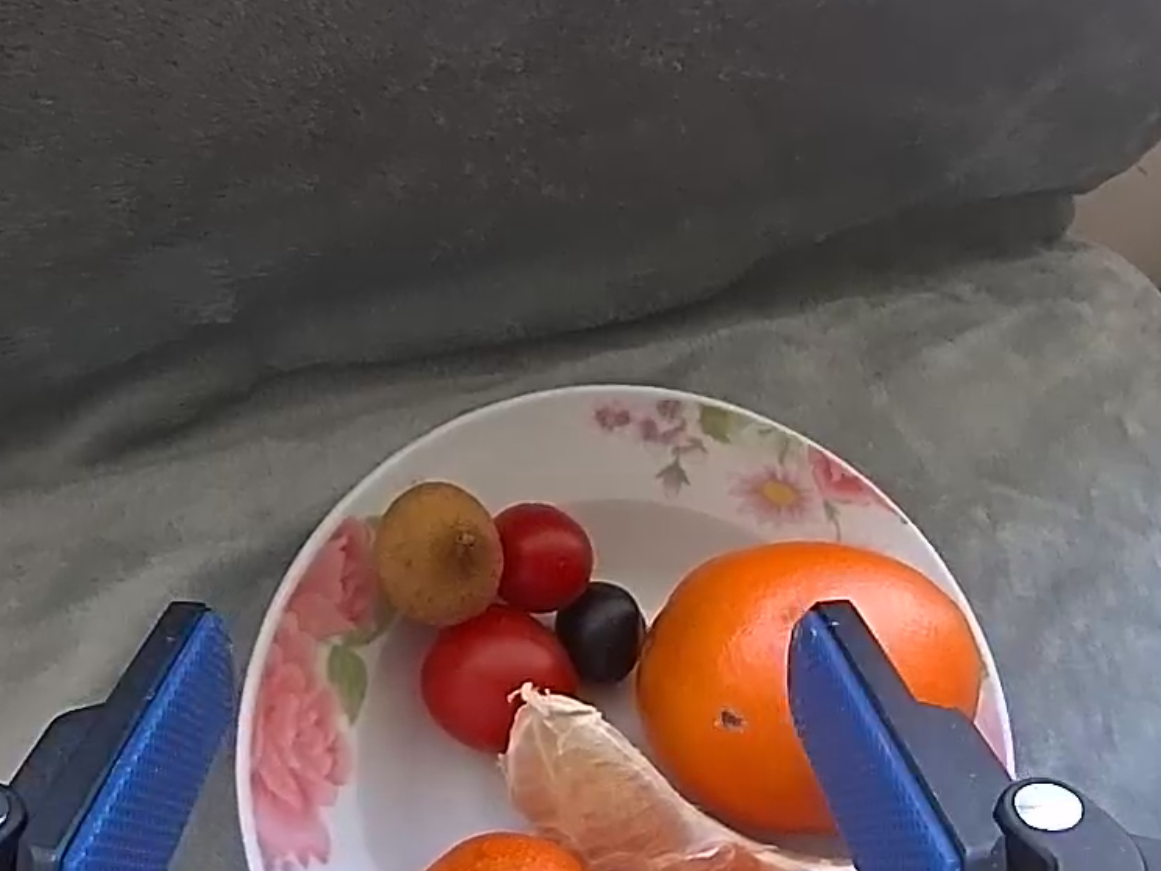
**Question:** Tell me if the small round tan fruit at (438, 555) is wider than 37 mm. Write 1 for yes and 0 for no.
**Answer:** 0

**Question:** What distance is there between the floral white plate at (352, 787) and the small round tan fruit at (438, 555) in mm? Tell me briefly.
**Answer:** Roughly 53 mm in a straight line.

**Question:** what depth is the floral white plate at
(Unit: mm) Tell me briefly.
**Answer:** Depth: 182 mm.

